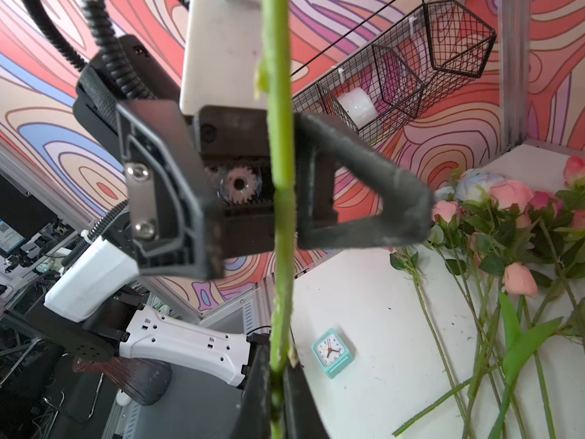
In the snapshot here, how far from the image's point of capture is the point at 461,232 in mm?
514

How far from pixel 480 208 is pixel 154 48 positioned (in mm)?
663

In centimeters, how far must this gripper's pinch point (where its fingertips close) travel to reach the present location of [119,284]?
26.0

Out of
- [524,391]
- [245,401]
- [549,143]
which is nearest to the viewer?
[245,401]

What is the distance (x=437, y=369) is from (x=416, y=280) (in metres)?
0.160

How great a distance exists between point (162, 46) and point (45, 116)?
0.267 meters

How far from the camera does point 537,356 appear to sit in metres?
0.377

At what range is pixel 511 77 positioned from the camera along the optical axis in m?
0.618

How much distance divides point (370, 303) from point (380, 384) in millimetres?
146

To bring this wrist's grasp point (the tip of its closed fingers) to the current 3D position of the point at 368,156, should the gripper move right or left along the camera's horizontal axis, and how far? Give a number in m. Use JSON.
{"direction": "right", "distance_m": 0.035}

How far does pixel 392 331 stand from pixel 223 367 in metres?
0.318

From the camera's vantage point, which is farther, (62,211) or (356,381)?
(62,211)

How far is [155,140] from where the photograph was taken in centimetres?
7.3

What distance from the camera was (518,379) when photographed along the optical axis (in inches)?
14.64

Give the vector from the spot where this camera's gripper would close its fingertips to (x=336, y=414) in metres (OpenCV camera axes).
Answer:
(0.083, 0.267, 0.341)

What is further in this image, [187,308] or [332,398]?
[187,308]

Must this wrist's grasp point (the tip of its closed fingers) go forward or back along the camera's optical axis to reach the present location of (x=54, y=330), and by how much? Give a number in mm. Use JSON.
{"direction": "forward", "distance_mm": 190}

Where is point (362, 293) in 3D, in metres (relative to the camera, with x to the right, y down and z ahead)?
(0.155, 0.157, 0.571)

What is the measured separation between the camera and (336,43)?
1.644 ft

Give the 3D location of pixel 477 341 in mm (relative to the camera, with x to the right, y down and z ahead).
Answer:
(294, 184, 421)

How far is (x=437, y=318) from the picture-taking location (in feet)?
1.542

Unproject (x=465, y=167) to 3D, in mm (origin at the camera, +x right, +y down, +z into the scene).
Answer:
(483, -137, 737)

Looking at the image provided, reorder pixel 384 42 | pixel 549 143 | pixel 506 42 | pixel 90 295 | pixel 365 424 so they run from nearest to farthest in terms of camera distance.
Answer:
pixel 90 295
pixel 365 424
pixel 384 42
pixel 506 42
pixel 549 143

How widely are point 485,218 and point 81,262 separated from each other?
0.623 meters

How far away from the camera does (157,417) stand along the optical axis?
1.886ft

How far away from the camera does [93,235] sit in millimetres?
270

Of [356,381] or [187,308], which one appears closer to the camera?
[356,381]
